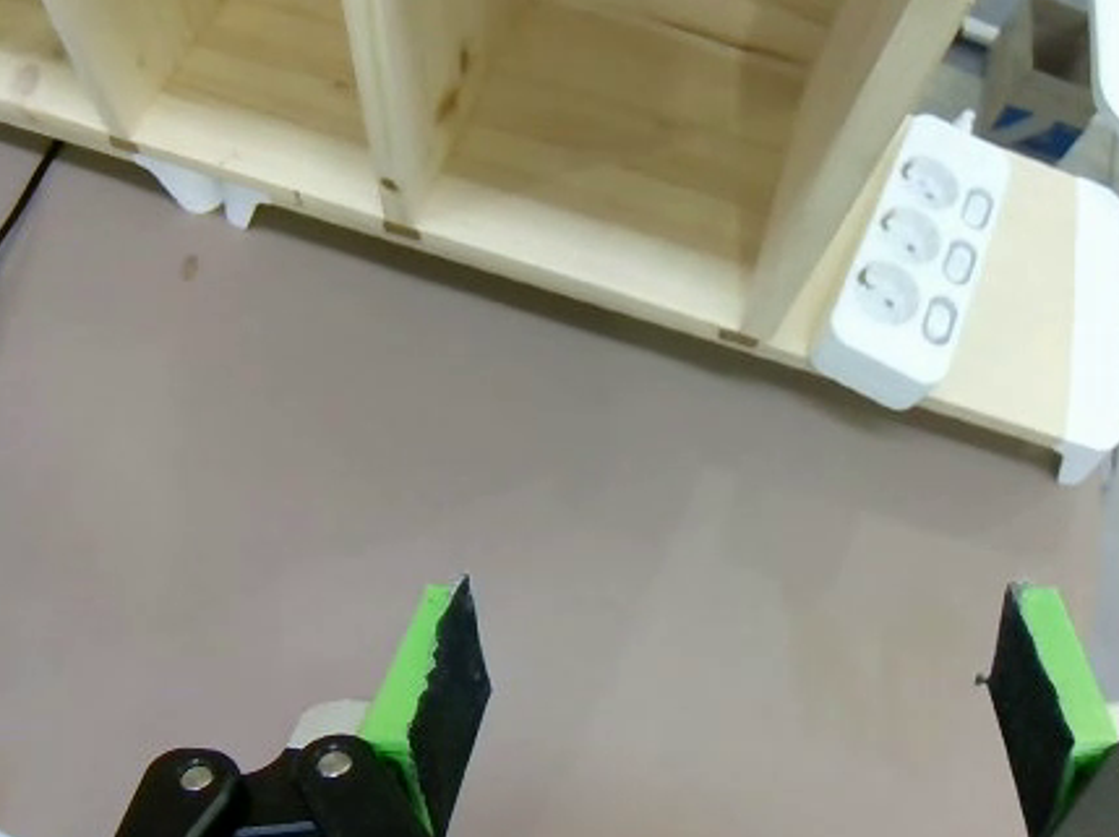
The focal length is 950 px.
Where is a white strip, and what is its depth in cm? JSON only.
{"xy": [914, 269], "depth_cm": 50.9}
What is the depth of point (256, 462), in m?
0.48
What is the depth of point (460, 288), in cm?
55.1
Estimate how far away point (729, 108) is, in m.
0.55
